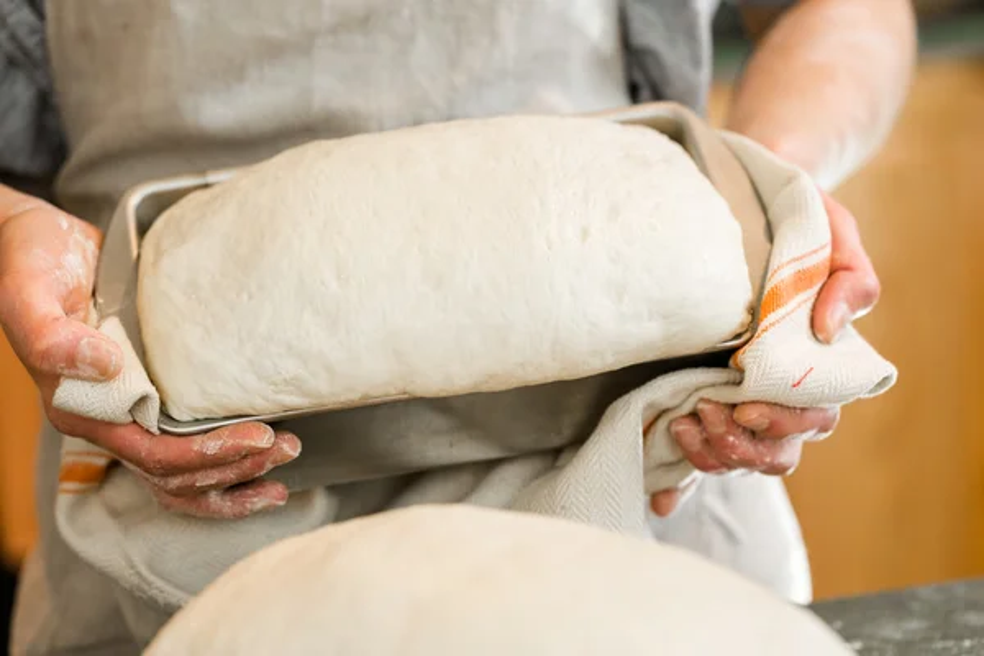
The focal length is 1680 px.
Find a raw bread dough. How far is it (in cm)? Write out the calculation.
Position in the image: (438, 264)
Endpoints: (143, 304), (738, 230)
Size in the image = √((738 - 143)² + (304 - 230)²) = 600 px
Physical size ≈ 26.7 cm
Depth = focal length × physical size / size in the image = 1680 × 26.7 / 600 = 74.8 cm
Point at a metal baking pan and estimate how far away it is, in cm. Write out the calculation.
Position in the image: (179, 187)
Endpoints: (95, 286), (755, 192)
Size in the image = √((755 - 95)² + (286 - 192)²) = 667 px
Physical size ≈ 31.9 cm
Depth = focal length × physical size / size in the image = 1680 × 31.9 / 667 = 80.3 cm
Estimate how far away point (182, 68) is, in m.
0.865
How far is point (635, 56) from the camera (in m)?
0.939
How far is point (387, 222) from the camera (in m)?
0.751
